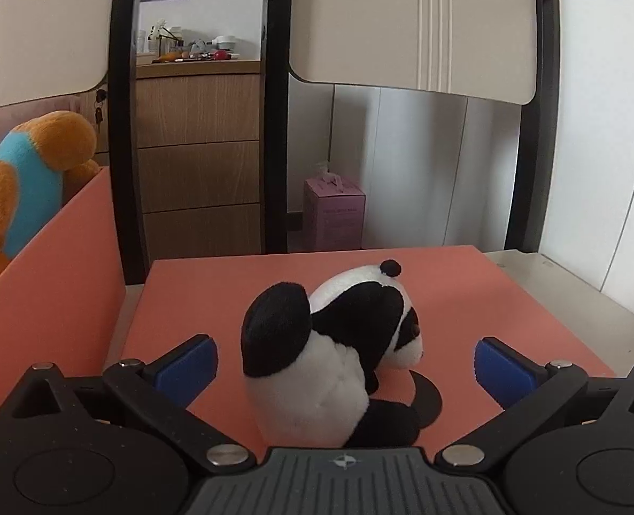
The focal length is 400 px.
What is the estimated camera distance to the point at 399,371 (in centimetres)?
21.0

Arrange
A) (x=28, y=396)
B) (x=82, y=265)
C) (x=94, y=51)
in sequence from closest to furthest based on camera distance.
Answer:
(x=28, y=396)
(x=82, y=265)
(x=94, y=51)

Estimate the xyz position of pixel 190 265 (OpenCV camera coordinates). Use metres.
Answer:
(-0.101, 0.007, 0.311)

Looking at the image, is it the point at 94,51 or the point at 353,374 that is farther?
the point at 94,51

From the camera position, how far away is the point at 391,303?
0.167 m

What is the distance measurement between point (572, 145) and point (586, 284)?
0.164 m

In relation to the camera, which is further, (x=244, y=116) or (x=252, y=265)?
(x=244, y=116)

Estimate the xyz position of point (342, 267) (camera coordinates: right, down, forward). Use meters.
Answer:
(0.020, 0.008, 0.315)

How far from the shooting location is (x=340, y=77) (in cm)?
33.1

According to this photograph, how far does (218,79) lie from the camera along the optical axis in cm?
71.0

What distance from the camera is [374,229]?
996 millimetres

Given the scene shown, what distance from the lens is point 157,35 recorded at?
36.75 inches

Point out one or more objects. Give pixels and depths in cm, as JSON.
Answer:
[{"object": "small pink box", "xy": [333, 212], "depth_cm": 102.8}, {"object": "open salmon box", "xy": [45, 271], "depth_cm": 16.1}, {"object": "salmon box lid", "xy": [446, 292], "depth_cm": 28.7}, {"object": "wooden dresser", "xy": [200, 153], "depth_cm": 77.2}, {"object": "small black-and-white panda plush", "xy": [333, 356], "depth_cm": 14.8}]

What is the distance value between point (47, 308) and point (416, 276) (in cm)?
25.5

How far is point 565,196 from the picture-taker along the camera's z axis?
1.342 feet

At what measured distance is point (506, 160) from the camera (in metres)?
0.515

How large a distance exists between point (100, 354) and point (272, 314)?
0.158 metres

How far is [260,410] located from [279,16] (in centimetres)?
30.1
